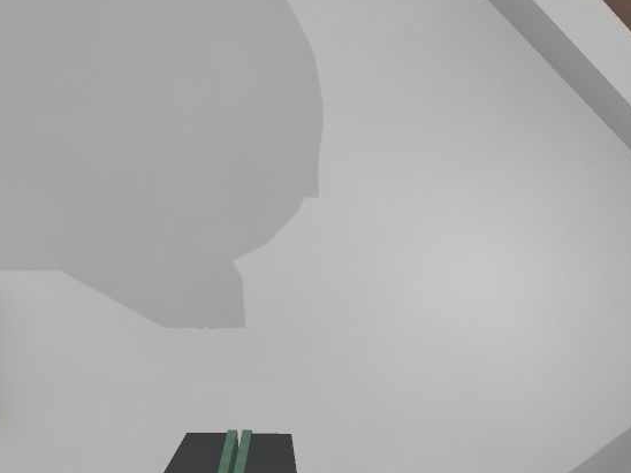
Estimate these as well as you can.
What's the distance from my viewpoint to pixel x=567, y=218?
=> 11.6 cm
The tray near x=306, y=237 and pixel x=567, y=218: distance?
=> 5.4 cm
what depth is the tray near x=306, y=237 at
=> 11.8 cm
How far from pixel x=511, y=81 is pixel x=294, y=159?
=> 4.5 cm
